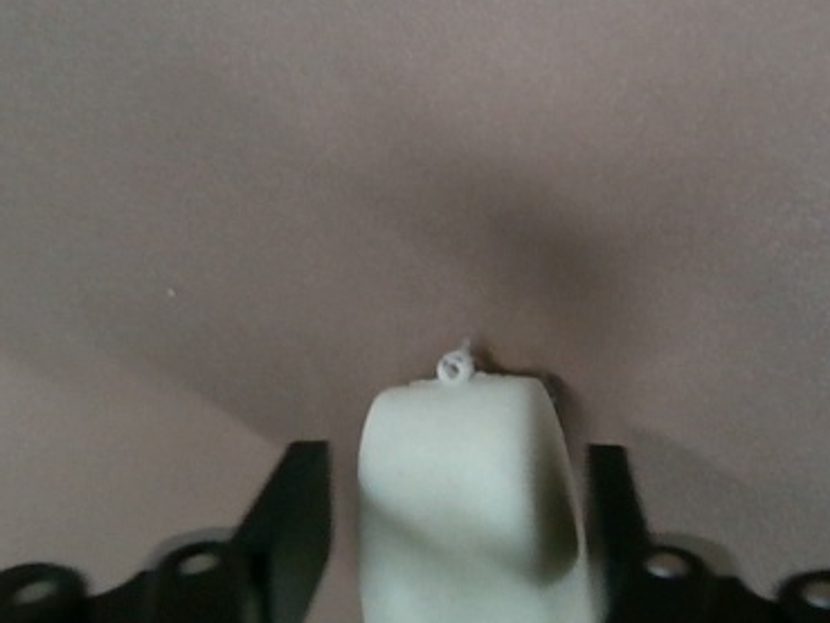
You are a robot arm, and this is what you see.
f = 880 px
How far do I shift left or right to line up with the pale bun at [464, 543]? Give it in cm.
Answer: right by 0.3
camera to the pale bun at [464, 543] distance pls
Give it in cm.
Answer: 14.6
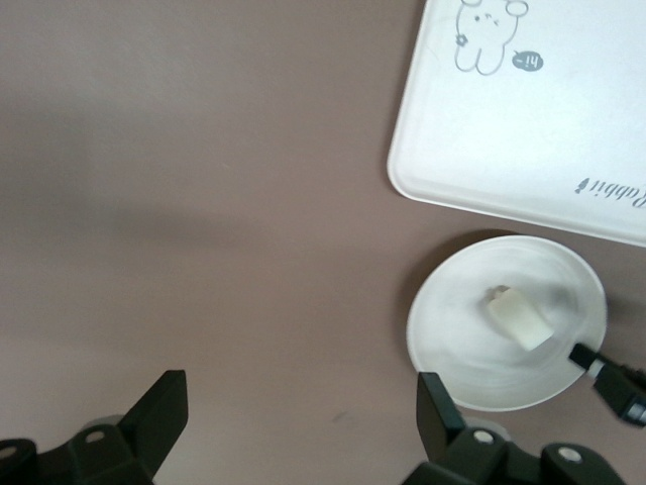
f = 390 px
How far do I shift left or right to line up with the plate at [454, 323]? Give it in cm.
Answer: right by 15.0
camera to the bun at [521, 319] distance pls
Give it in cm.
Answer: 39.3
